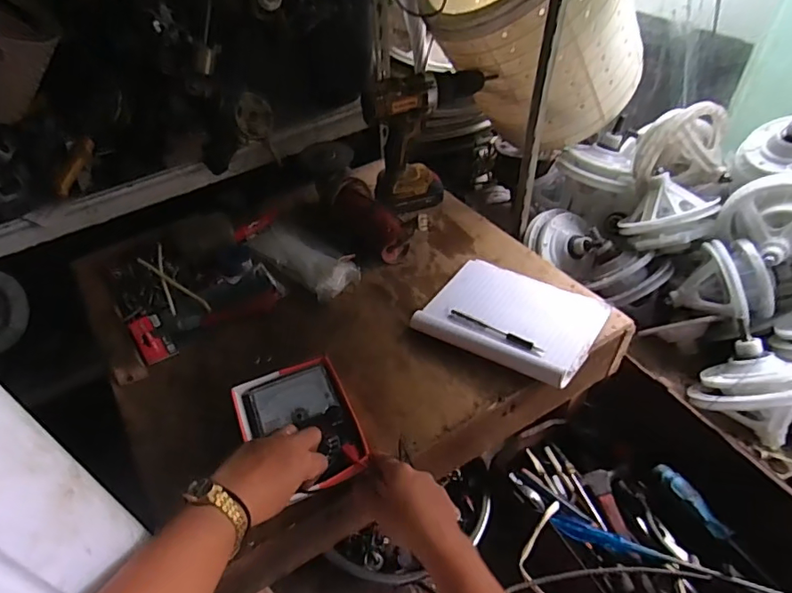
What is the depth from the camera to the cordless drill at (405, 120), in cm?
86.9
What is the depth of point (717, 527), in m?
0.675
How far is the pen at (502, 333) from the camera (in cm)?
69.6
